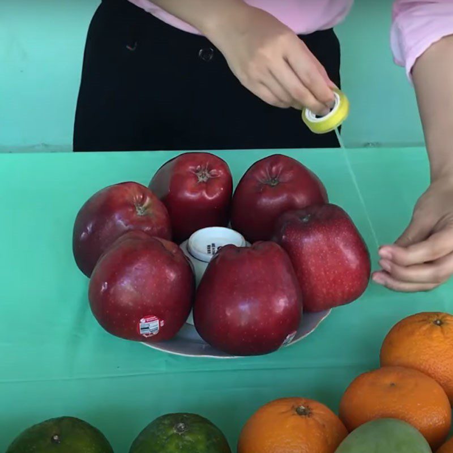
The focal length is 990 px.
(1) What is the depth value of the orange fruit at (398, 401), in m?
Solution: About 0.684 m.
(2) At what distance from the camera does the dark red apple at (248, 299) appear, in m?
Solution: About 0.761 m.
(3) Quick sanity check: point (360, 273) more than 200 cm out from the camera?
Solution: No.
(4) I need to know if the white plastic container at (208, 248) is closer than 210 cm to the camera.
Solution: Yes.
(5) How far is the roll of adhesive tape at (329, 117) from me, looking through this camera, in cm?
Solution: About 82.0 cm.
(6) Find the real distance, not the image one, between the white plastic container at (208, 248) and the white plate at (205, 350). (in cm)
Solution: About 9.7 cm.
